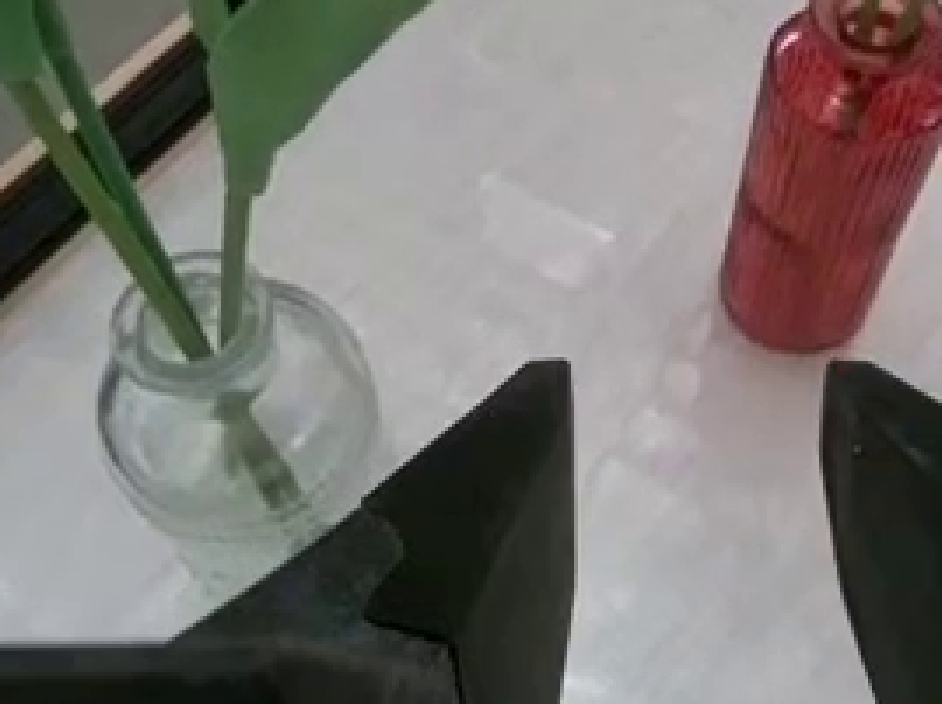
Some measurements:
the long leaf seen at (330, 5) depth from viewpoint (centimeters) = 12.6
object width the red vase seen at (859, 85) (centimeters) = 4.7
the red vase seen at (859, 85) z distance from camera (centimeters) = 28.7
